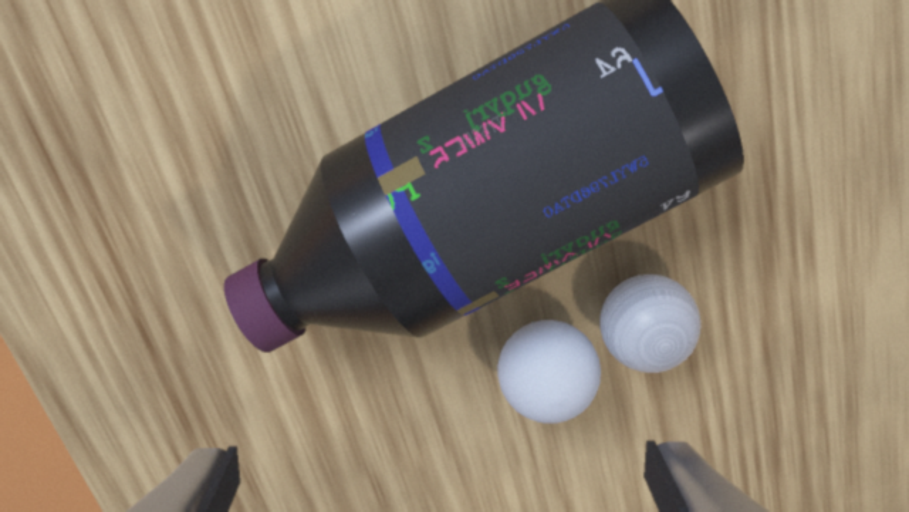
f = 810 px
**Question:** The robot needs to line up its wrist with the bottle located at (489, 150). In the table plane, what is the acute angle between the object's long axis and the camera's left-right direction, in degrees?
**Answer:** 28

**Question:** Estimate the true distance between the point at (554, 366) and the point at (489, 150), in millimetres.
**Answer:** 99

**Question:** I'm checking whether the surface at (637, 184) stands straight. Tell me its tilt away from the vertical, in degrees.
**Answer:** 74

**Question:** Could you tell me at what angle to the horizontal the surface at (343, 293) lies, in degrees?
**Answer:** 33

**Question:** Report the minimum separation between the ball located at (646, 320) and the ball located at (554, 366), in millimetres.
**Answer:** 4

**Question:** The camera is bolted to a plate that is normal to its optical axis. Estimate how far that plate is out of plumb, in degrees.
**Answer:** 66

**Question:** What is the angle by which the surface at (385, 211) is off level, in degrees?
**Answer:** 34

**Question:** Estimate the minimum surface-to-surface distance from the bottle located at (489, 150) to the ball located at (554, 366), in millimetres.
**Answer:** 32

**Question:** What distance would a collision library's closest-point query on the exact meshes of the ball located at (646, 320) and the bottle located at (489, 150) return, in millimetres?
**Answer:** 35

